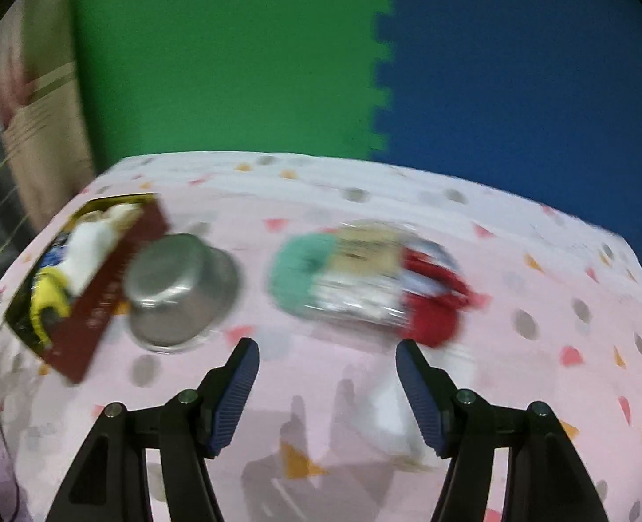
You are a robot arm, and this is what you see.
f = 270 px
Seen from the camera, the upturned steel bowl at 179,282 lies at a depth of 20 centimetres.
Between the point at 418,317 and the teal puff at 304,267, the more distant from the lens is the teal puff at 304,267.
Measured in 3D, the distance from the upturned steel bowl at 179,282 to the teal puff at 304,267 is 10 centimetres.
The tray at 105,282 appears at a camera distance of 21 centimetres.
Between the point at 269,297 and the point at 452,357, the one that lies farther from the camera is the point at 269,297.
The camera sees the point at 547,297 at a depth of 22 centimetres.
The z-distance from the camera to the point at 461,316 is 21 centimetres.
